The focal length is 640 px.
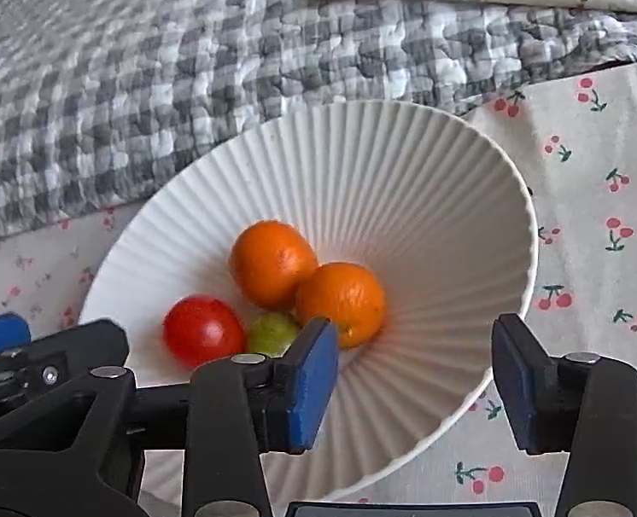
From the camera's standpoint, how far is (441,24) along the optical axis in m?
0.345

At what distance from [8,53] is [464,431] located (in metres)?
0.555

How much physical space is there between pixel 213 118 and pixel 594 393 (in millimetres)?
337

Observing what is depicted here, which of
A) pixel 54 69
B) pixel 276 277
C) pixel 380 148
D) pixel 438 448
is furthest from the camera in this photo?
pixel 54 69

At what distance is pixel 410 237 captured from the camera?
0.288 meters

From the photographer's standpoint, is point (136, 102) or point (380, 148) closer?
point (380, 148)

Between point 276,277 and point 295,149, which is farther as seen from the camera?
point 295,149

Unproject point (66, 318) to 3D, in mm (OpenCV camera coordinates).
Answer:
(-156, 40, 370)

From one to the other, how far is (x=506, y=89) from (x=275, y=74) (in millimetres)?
140

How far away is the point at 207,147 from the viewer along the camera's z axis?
38.3 centimetres

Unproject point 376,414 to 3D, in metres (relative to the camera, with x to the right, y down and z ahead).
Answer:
(0.020, 0.058, 0.230)

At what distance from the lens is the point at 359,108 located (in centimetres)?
32.2

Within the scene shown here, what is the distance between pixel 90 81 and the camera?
1.421 ft

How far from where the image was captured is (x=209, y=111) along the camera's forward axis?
38.7cm

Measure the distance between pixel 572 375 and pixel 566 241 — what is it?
191 millimetres

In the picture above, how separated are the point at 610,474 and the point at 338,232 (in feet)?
0.836

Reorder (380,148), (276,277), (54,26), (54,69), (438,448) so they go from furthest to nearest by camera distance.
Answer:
(54,26), (54,69), (380,148), (276,277), (438,448)

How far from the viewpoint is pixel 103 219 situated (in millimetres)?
414

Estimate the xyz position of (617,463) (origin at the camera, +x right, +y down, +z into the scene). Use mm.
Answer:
(33, 25, 65)

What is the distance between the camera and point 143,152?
399 mm

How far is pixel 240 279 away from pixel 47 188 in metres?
0.222

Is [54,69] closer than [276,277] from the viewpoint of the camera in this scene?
No

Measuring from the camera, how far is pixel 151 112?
0.401m
